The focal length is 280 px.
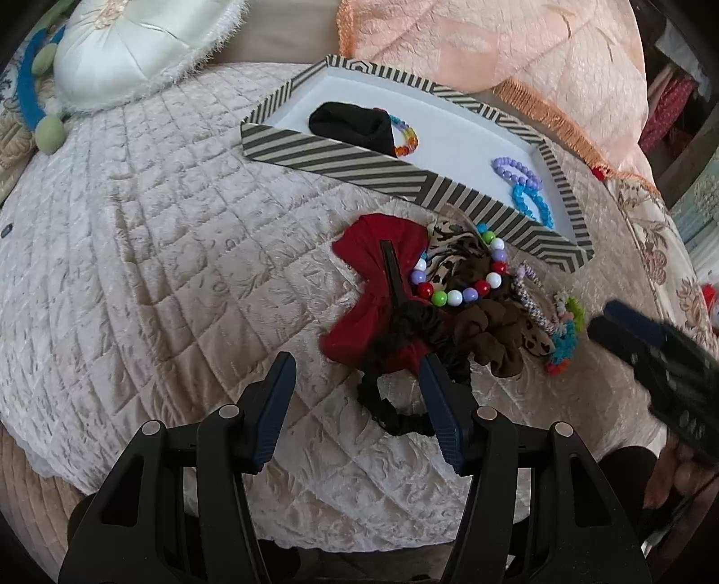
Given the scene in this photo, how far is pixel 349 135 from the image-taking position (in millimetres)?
182

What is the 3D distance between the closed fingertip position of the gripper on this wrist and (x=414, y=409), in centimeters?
4.1

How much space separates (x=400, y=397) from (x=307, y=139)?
0.583 ft

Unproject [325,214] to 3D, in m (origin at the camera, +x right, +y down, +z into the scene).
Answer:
(-0.021, -0.056, 0.186)

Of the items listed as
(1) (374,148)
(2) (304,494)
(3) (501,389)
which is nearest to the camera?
(2) (304,494)

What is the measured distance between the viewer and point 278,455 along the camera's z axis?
11.9 cm

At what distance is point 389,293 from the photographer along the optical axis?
0.146 metres

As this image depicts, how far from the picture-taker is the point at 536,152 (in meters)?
0.305

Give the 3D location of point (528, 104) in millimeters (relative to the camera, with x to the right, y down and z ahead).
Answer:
(325, -357, 352)

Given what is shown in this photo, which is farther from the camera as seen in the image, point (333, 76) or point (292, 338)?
point (333, 76)

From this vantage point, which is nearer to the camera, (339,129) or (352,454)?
(352,454)

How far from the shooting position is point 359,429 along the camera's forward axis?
0.428ft

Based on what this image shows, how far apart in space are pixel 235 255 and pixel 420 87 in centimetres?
32.8

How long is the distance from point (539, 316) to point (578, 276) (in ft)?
0.476

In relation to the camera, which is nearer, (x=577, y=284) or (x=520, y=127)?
(x=577, y=284)

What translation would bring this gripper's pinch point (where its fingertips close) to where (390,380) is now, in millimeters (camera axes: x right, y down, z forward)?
(18, 11, 10)

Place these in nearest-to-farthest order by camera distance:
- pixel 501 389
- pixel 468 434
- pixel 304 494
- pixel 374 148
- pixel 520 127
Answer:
pixel 468 434
pixel 304 494
pixel 501 389
pixel 374 148
pixel 520 127

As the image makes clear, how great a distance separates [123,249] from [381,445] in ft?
0.679

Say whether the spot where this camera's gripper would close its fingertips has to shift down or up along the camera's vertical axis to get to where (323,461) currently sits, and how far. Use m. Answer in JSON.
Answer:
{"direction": "down", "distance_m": 0.050}

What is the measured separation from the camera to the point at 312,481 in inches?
4.67

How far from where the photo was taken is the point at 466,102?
0.947 ft

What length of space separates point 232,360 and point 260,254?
0.066 m

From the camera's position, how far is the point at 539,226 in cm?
18.2

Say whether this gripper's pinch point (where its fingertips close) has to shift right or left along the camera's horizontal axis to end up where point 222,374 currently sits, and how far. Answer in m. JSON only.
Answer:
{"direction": "left", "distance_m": 0.068}

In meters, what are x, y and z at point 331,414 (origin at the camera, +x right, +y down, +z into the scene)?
(-0.012, 0.061, 0.131)

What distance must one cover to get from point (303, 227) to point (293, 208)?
0.064 feet

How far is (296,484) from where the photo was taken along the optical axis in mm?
116
